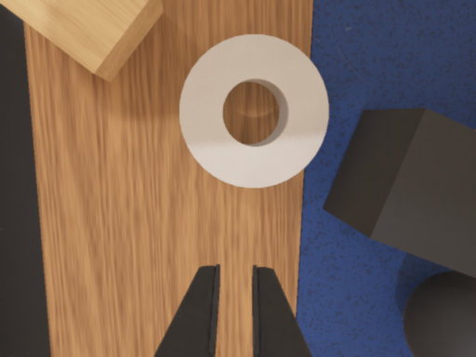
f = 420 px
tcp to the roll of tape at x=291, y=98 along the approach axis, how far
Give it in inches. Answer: 3.7in
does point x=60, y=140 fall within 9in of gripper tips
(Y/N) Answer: Y
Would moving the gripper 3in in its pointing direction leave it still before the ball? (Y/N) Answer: N
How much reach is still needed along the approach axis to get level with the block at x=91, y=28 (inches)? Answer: 2.8in
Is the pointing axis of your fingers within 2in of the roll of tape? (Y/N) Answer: Y
